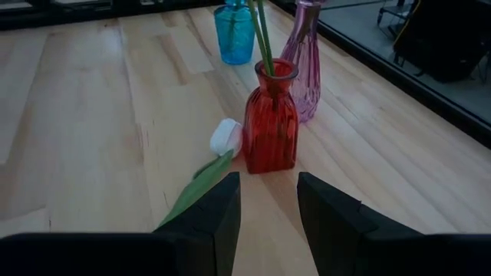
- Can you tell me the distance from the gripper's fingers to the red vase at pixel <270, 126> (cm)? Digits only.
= 12.9
